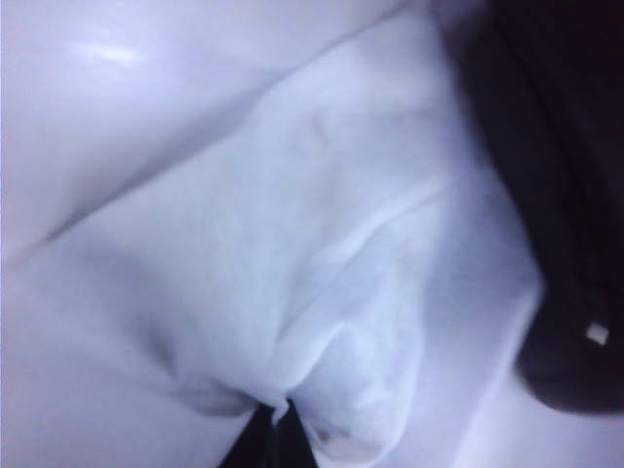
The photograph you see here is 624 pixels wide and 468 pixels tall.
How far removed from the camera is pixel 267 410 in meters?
0.088

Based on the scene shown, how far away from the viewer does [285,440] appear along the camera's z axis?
0.082 m

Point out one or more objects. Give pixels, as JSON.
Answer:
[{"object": "wipe", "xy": [293, 245]}, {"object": "mouse", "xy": [556, 245]}]

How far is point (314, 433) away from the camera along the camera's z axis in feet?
0.368

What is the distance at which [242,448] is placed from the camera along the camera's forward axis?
7.9 cm
